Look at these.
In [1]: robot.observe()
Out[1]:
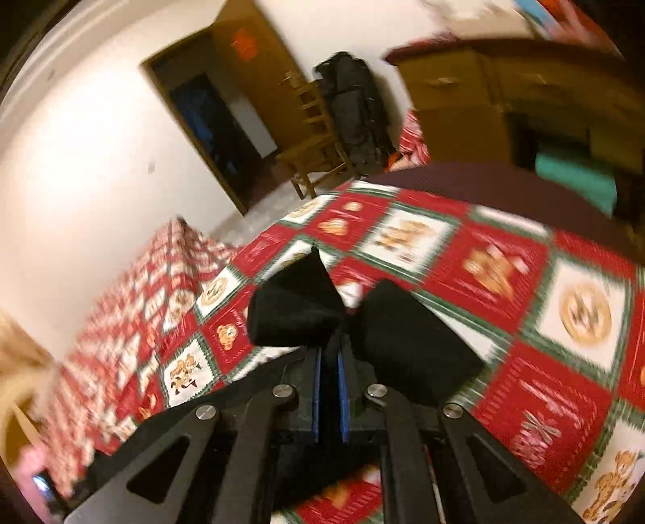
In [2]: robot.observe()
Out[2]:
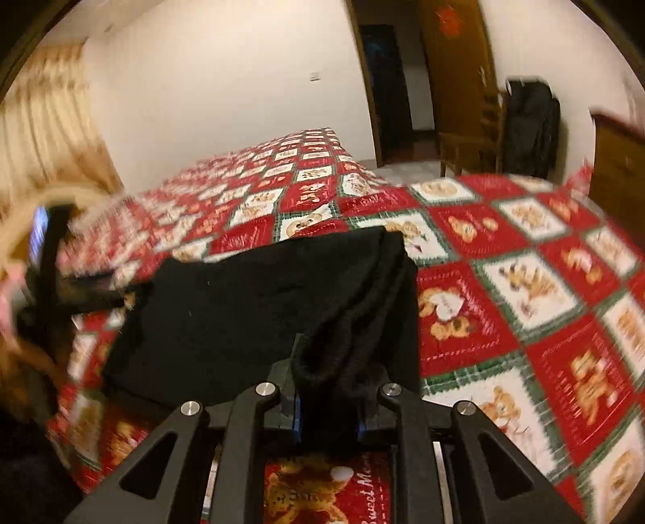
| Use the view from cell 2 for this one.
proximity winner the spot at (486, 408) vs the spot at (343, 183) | spot at (486, 408) |
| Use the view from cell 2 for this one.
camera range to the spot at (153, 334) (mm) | 188 |
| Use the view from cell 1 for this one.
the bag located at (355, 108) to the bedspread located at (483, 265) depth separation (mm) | 1056 |
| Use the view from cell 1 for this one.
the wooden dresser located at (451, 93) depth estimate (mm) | 488 |
